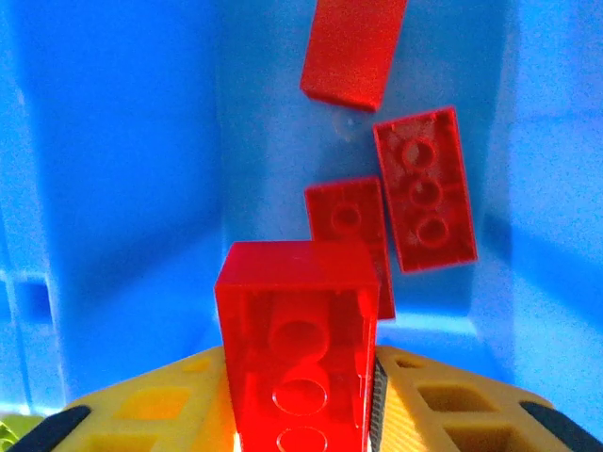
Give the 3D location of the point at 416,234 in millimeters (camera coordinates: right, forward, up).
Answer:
(51, 156, -3)

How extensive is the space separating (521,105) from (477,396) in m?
0.118

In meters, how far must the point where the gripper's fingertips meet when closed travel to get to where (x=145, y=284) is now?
0.062

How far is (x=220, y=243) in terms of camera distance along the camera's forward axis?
0.191 m

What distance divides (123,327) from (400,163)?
0.118m

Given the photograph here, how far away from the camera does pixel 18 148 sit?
3.09 inches

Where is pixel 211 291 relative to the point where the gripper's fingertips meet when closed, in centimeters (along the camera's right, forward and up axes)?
(-4.4, 8.9, 0.4)

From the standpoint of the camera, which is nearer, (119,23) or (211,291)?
(119,23)

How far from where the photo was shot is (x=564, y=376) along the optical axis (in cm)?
10.4

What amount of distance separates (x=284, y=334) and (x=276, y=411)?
2.0cm

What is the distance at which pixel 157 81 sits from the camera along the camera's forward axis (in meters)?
0.125

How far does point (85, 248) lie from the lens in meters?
0.095

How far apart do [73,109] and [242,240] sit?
0.368ft

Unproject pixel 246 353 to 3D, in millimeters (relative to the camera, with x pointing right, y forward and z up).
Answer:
(-10, 76, -26)

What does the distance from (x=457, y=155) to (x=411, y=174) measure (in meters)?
0.019

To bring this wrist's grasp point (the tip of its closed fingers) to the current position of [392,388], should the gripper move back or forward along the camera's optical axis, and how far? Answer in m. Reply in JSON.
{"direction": "back", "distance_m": 0.024}

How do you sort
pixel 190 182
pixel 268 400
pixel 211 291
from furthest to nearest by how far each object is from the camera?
pixel 211 291 > pixel 190 182 > pixel 268 400

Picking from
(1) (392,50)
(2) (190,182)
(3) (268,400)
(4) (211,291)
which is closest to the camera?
(3) (268,400)

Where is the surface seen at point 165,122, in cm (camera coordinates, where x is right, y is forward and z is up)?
(-4.7, 13.1, 3.7)

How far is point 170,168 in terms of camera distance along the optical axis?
0.136 meters

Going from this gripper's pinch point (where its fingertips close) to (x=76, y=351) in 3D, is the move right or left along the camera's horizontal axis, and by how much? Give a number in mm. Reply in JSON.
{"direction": "left", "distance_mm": 58}

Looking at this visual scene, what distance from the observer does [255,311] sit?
0.239 ft

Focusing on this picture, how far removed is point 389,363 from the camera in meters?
0.078

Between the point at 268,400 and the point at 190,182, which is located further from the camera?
the point at 190,182

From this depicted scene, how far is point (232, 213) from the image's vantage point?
190mm

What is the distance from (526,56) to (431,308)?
11.6cm

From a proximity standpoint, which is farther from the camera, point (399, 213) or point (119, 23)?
point (399, 213)
